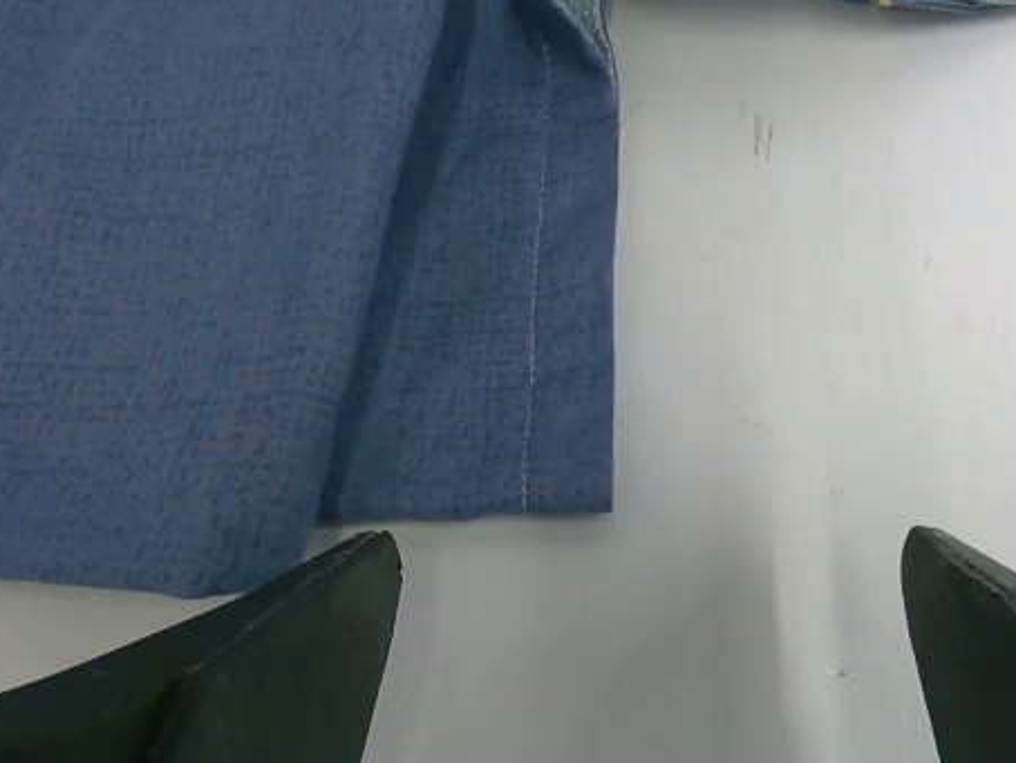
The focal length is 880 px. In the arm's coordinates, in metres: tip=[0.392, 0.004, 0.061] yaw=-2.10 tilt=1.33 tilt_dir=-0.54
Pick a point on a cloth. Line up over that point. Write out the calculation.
Cloth: pixel (262, 166)
Where the gripper would land: (645, 615)
Error right in the image ~ -0.085 m
Error up in the image ~ 0.092 m
Image right, in the arm's axes = (cos(yaw), sin(yaw)) = (cos(-2.10), sin(-2.10)) = (-0.505, -0.863)
Image up, in the arm's axes = (-sin(yaw), cos(yaw)) = (0.863, -0.505)
Move = error right * image right + error up * image up = -0.085 * (-0.505, -0.863) + 0.092 * (0.863, -0.505) = (0.122, 0.027) m
Target = tip + move = (0.392, 0.004) + (0.122, 0.027) = (0.514, 0.031) m
Distance to move = sqrt(0.122**2 + 0.027**2) = 0.125 m
Already lined up (within 0.02 m)? 0.125 >= 0.02, so no
